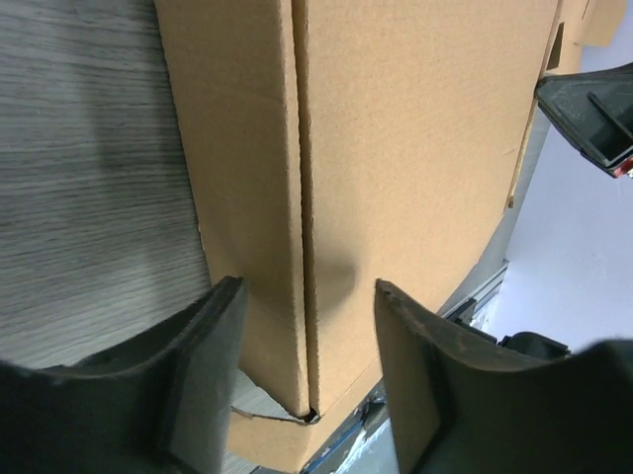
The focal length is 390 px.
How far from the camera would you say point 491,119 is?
0.744 ft

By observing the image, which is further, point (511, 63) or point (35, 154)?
point (511, 63)

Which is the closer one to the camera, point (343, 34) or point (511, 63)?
point (343, 34)

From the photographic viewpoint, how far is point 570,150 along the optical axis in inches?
26.73

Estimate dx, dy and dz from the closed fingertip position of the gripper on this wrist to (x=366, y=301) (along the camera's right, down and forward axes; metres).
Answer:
(0.025, 0.009, 0.022)

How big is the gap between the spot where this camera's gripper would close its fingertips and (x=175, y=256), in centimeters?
6.0

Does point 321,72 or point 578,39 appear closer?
point 321,72

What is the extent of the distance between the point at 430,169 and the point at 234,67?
0.108 meters

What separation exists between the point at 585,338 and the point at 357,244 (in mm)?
800

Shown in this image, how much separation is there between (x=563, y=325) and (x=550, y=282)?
0.295ft

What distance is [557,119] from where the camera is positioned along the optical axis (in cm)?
28.8

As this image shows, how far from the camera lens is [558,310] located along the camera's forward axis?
75.8 cm

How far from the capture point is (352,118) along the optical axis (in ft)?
0.388

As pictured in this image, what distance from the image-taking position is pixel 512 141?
28.3 centimetres

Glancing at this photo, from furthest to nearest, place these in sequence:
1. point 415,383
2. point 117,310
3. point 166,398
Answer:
point 117,310
point 415,383
point 166,398

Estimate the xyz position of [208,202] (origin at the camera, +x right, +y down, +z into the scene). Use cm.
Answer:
(-4.1, -1.4, 14.5)

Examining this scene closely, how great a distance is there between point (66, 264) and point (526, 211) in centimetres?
79.1

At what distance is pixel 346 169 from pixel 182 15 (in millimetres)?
66

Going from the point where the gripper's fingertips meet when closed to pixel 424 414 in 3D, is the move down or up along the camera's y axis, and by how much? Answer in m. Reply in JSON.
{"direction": "down", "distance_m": 0.023}

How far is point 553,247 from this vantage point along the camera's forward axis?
2.418ft

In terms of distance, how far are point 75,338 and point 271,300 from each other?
2.95 inches

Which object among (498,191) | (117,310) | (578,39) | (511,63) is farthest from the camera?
(578,39)

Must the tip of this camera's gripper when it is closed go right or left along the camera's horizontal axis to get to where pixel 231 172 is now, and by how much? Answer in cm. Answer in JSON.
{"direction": "left", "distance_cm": 2.4}

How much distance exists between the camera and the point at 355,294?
160mm

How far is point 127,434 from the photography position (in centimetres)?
6.2

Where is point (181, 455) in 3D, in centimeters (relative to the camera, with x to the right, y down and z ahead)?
(-3.0, 4.8, 8.6)

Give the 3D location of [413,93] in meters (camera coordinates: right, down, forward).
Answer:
(0.036, -0.054, 0.144)
